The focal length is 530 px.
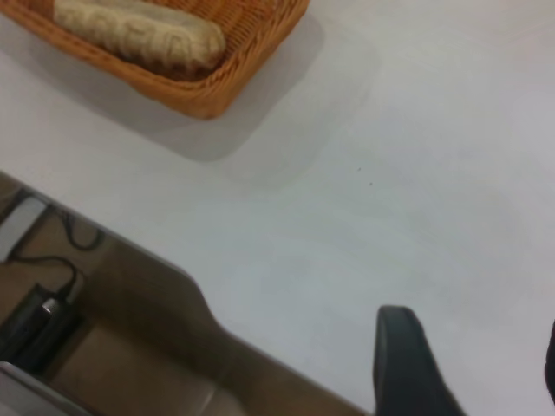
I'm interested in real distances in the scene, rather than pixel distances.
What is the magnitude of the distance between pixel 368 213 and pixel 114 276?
83.9 centimetres

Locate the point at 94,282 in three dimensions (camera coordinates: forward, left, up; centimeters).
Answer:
(114.6, 38.5, -15.4)

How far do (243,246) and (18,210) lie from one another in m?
0.95

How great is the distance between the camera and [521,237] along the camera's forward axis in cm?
43.7

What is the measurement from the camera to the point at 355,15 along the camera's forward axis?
1.715 feet

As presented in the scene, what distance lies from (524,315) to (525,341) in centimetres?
2.0

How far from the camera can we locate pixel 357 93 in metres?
0.49

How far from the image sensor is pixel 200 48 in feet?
1.38

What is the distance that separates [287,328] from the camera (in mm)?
399

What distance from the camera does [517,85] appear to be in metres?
0.50

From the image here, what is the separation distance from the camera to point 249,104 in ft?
1.56

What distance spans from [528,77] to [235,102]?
27.6 centimetres

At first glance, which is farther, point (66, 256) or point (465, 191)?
point (66, 256)

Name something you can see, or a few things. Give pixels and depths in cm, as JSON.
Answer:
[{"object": "bread", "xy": [138, 35], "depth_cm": 41.5}, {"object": "table", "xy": [390, 173], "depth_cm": 45.5}]

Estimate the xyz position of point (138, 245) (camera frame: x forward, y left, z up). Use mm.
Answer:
(418, 107, -27)

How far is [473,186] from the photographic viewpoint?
0.45m

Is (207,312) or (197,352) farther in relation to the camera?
(197,352)

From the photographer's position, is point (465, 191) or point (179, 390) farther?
point (179, 390)
